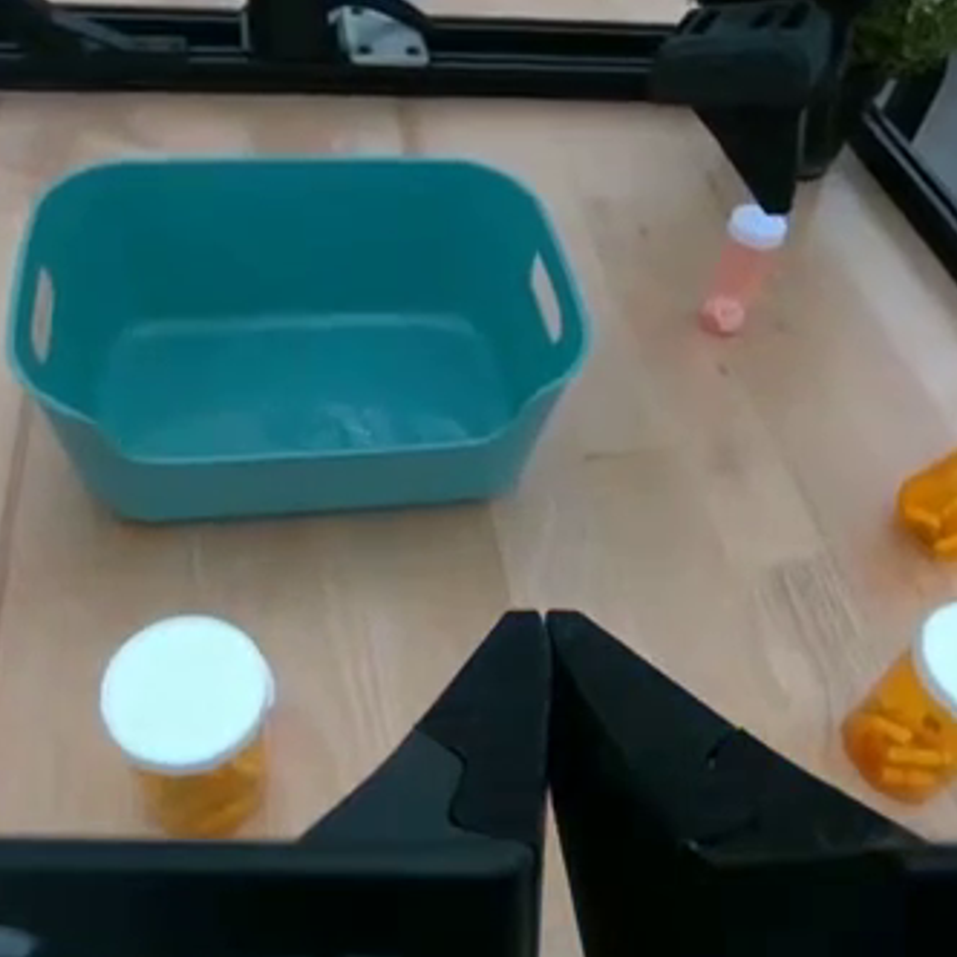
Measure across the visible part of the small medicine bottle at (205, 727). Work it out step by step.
True size ≈ 4.0 cm
Endpoints: (108, 727), (260, 727)
Size in pixels = 260 - 108 = 152 px
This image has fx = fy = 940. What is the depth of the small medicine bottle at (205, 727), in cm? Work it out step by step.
Distance from the camera = focal length * true size / size in pixels = 940 * 4.0 / 152 = 24.7 cm
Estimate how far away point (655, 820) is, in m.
0.064
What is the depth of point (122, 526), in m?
0.362
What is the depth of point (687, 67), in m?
0.313
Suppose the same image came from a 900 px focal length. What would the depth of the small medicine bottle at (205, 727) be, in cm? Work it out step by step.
Distance from the camera = focal length * true size / size in pixels = 900 * 4.0 / 152 = 23.7 cm
